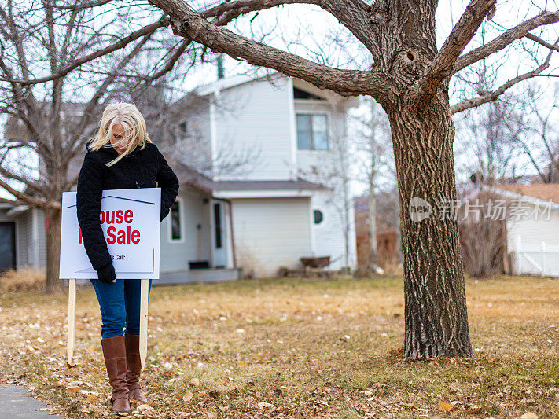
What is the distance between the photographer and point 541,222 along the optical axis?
819 inches

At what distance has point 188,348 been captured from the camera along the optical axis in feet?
23.6

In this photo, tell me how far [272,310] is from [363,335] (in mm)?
4009

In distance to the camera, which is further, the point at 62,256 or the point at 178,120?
the point at 178,120

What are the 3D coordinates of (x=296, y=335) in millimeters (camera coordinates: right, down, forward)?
(228, 1739, 8130)

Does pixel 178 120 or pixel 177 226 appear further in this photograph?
pixel 177 226

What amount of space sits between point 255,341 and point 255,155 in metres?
14.2

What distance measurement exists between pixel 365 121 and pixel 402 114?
54.5 feet

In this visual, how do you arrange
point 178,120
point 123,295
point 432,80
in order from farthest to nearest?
point 178,120
point 432,80
point 123,295

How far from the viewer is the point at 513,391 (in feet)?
14.1

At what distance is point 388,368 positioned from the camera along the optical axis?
528 cm

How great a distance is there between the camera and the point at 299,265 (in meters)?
21.8

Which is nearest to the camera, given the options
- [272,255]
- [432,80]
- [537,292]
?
[432,80]

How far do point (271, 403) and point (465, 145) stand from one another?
20.4m

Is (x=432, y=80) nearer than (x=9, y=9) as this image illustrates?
Yes

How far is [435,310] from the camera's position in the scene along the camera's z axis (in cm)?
535

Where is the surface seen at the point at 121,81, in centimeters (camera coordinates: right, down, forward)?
(-216, -175, 801)

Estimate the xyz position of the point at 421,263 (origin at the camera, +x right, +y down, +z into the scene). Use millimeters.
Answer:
(1298, 495, 5388)

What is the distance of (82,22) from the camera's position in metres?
7.02

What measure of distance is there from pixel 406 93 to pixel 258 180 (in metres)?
16.5

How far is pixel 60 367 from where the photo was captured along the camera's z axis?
5.56 m

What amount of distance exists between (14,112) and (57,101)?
3.35 metres

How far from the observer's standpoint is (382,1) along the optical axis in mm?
5659
